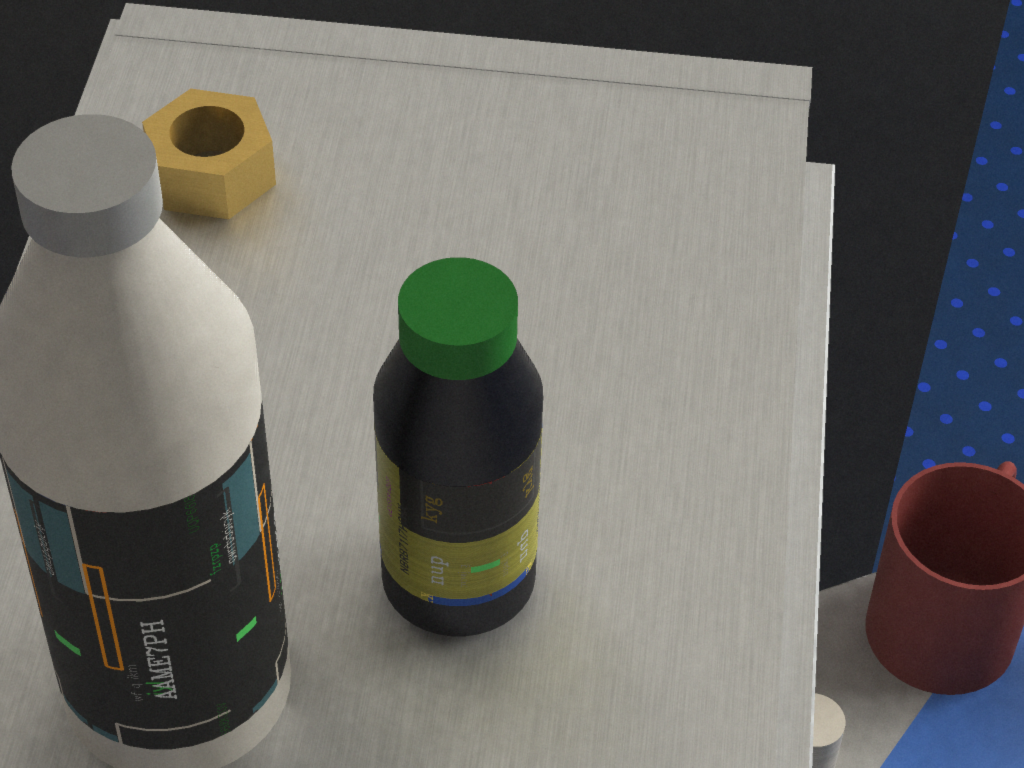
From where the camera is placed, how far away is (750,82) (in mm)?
772

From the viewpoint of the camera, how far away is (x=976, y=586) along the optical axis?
4.007 ft

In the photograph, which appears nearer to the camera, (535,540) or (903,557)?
(535,540)

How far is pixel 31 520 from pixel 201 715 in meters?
0.082

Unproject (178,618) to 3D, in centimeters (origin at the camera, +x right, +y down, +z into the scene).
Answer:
(-8.1, 5.7, 53.2)

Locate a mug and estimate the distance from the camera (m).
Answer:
(958, 545), 1.334 m

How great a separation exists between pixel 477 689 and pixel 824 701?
0.674 meters

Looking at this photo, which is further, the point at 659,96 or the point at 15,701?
the point at 659,96

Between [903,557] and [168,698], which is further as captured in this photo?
[903,557]

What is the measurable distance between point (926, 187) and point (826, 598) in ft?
1.388

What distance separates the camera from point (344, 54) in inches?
30.63

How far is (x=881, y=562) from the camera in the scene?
1282 mm

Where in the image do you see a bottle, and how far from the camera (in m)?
[458,452], 0.556 m

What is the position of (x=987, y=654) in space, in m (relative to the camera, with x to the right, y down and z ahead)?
(0.277, 0.158, 1.274)

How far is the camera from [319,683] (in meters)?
0.606

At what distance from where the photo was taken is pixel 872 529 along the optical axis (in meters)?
1.980

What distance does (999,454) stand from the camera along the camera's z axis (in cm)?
252.5

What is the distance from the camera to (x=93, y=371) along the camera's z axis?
473 millimetres

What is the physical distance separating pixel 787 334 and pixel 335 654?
0.184 m
